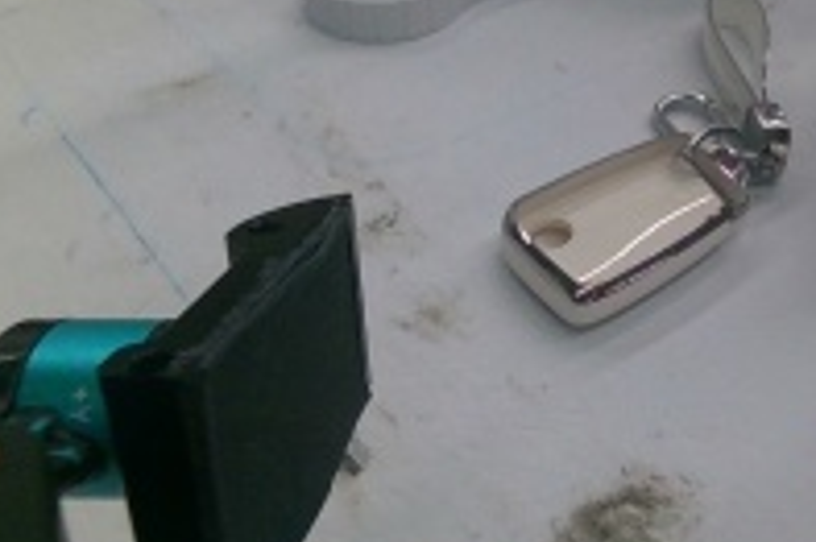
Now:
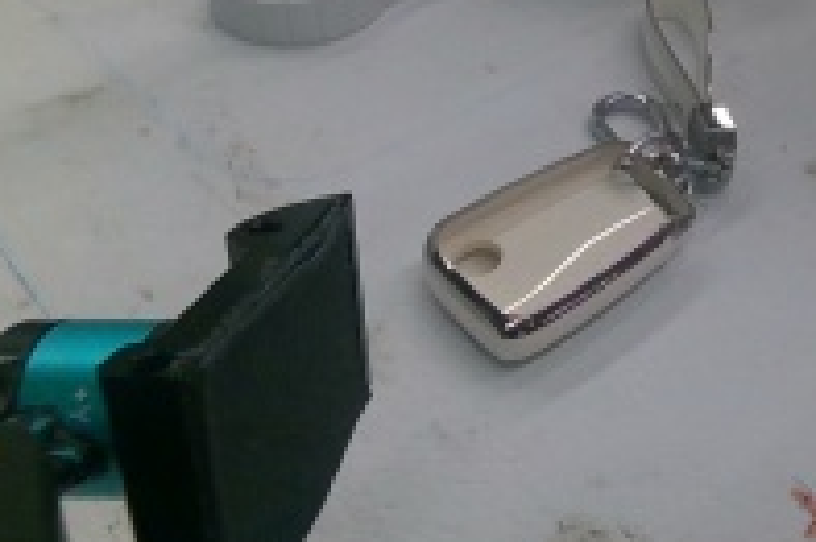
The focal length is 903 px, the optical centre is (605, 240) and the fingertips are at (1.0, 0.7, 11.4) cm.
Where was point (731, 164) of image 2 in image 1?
[785, 159]
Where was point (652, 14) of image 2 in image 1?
[712, 22]
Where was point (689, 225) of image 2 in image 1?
[744, 212]
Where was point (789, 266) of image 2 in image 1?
out of view
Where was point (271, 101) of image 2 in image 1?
[360, 91]
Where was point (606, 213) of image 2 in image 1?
[668, 198]
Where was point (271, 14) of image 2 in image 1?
[360, 13]
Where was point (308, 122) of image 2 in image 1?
[394, 110]
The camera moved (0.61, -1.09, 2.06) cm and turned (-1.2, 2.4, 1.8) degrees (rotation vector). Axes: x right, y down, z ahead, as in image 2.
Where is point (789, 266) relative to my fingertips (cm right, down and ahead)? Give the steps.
In image 1: out of view, so can't triangulate
Depth ≈ 24.0 cm
Right of the camera = (x - centre x) * depth / focal length = (789 - 605) * 24.0 / 903 = 4.9 cm
Down from the camera = (y - centre y) * depth / focal length = (266 - 240) * 24.0 / 903 = 0.7 cm
Offset = (right, down, depth) - fingertips = (4.9, 0.7, 24.0) - (1.0, 0.7, 11.4) = (3.9, 0.0, 12.6) cm
Would the fingertips close on that exact spot? no
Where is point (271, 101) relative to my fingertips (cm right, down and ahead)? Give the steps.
In image 1: (360, 91)
Lens distortion: small
Corrected for the turn = (360, 91) rotated by (1.2, -2.4, -1.8) degrees = (313, 78)
Shift in x = 313 - 271 = 42 px
Pixels from centre = 313 - 605 = -292 px
Depth = (focal length * move right - pixels from centre * move ahead) / shift = (903 * 0.61 - (-292) * 2.06) / 42 = (550.83 - (-601.52)) / 42 = 1152.35 / 42 = 27.4 cm
Right of the camera = (x - centre x) * depth / focal length = (271 - 605) * 27.4 / 903 = -10.1 cm
Down from the camera = (y - centre y) * depth / focal length = (101 - 240) * 27.4 / 903 = -4.2 cm
Offset = (right, down, depth) - fingertips = (-10.1, -4.2, 27.4) - (1.0, 0.7, 11.4) = (-11.1, -4.9, 16.0) cm
Would the fingertips close on that exact spot? no
